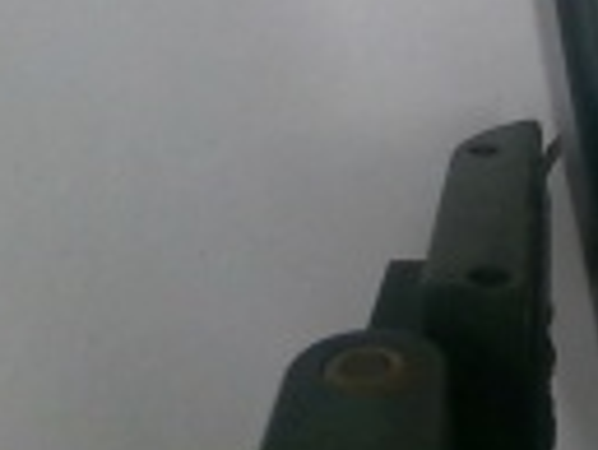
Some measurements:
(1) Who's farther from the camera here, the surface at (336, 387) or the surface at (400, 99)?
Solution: The surface at (400, 99)
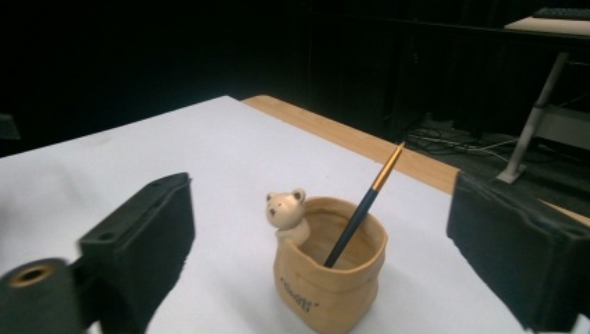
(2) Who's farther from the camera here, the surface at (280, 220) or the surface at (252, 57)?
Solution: The surface at (252, 57)
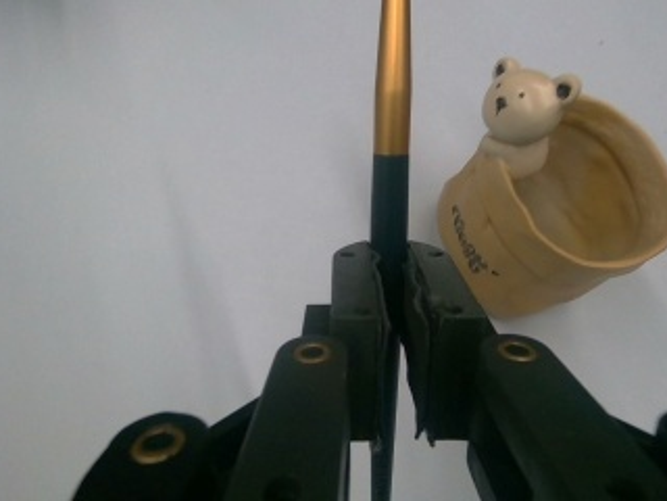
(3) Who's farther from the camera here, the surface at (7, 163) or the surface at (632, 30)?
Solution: The surface at (632, 30)
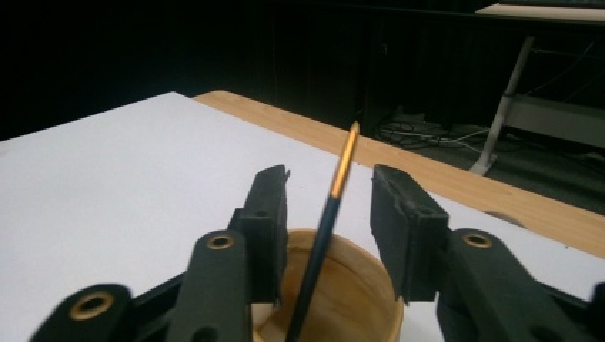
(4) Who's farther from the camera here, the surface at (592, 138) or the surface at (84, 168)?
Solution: The surface at (592, 138)
